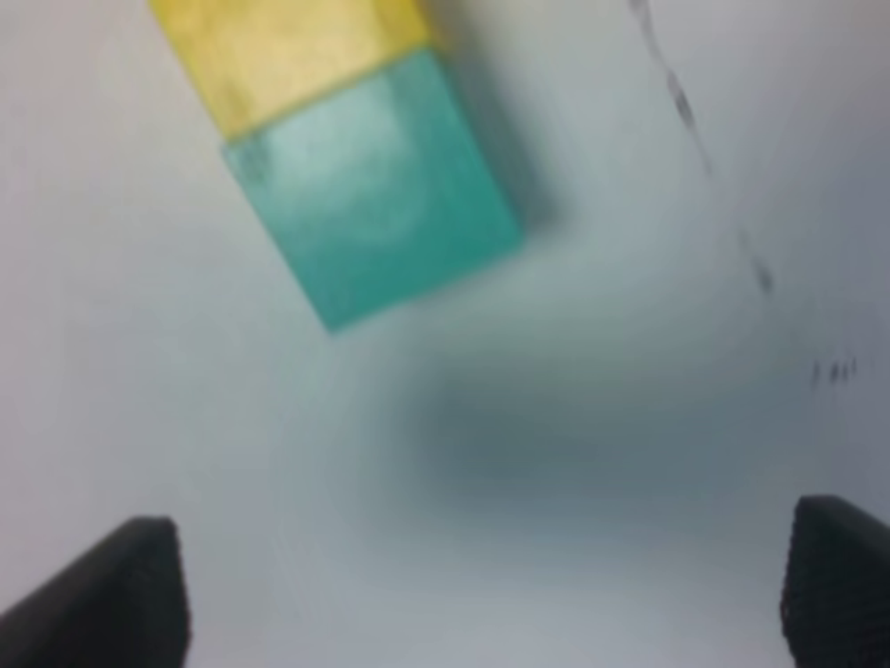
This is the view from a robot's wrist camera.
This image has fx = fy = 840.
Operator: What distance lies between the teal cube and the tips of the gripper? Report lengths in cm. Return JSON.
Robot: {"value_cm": 6.1}
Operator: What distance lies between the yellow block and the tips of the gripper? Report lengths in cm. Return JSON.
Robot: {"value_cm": 8.4}
